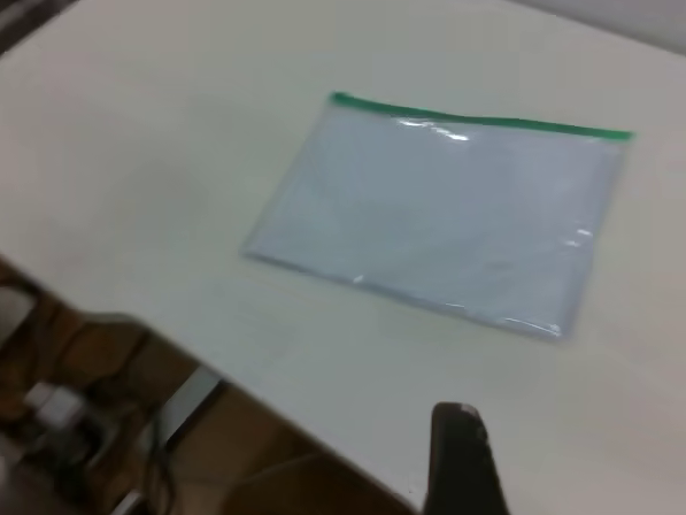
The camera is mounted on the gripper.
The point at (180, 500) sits 1360 mm from the camera.
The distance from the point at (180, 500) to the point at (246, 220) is 857 mm.
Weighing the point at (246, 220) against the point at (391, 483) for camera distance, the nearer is the point at (391, 483).
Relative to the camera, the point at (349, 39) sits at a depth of 842 mm.
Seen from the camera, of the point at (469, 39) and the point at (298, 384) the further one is the point at (469, 39).
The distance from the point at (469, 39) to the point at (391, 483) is 517 mm.
